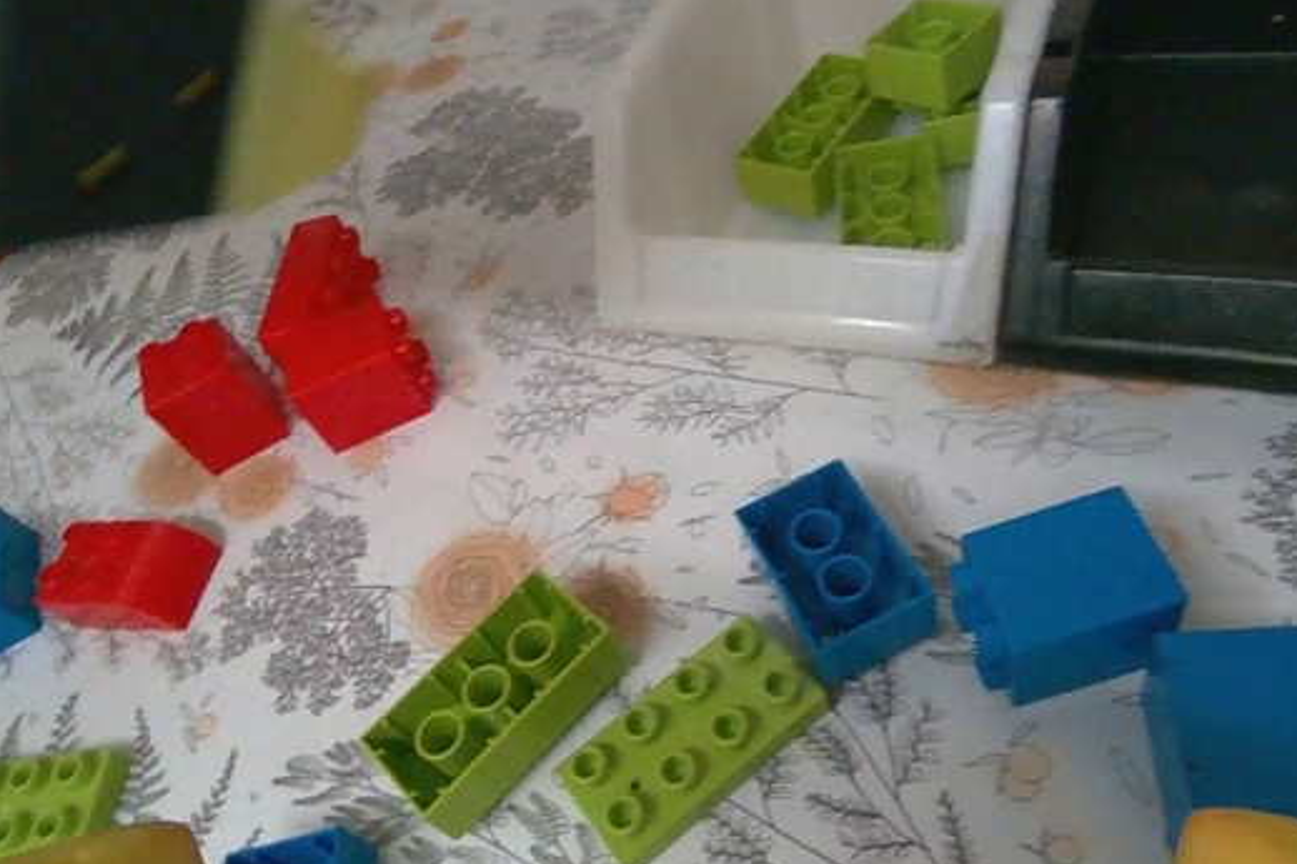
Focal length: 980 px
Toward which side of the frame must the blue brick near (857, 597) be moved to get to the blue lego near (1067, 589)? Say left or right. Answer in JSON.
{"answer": "right"}
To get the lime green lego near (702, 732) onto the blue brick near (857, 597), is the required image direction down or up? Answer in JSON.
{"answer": "up"}
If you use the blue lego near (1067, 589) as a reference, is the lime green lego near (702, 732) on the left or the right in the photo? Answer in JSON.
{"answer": "left"}
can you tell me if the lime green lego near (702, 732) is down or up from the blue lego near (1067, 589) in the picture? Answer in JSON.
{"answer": "down"}
